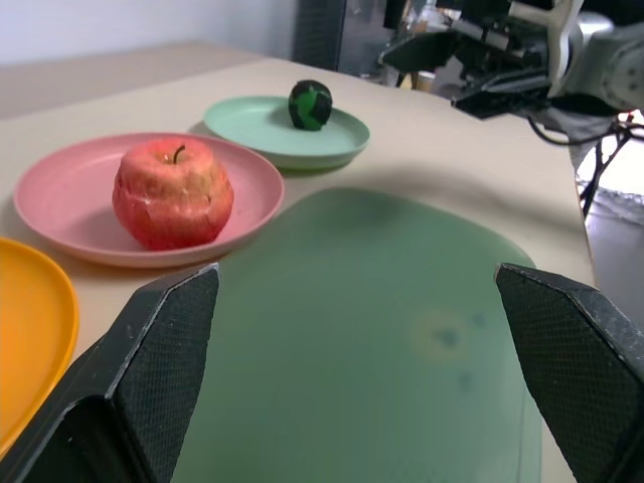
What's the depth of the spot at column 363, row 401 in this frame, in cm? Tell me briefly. Roughly 19.8 cm from the viewpoint.
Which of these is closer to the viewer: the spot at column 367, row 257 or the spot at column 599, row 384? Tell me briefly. The spot at column 599, row 384, it seems.
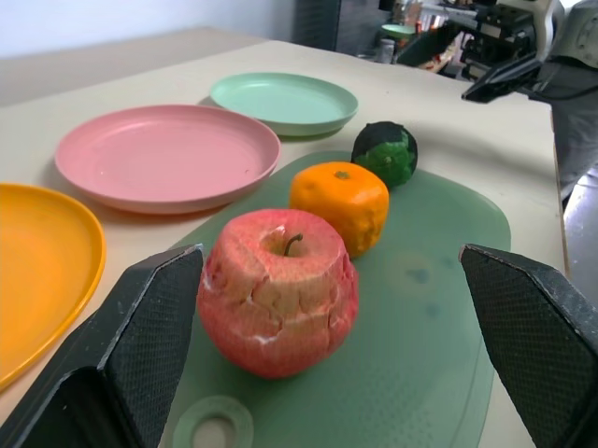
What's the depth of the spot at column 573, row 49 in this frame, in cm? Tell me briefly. Roughly 31.8 cm from the viewpoint.
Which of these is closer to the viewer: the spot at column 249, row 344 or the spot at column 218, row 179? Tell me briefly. The spot at column 249, row 344, it seems.
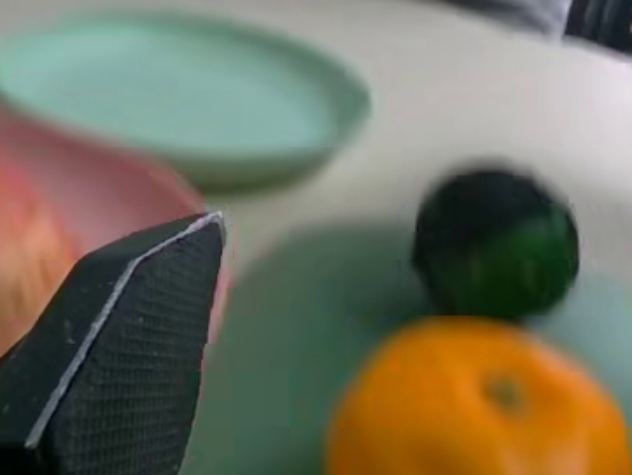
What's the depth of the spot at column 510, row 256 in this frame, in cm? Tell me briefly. Roughly 22.0 cm from the viewpoint.
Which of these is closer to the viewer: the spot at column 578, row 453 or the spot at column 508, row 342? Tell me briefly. The spot at column 578, row 453, it seems.
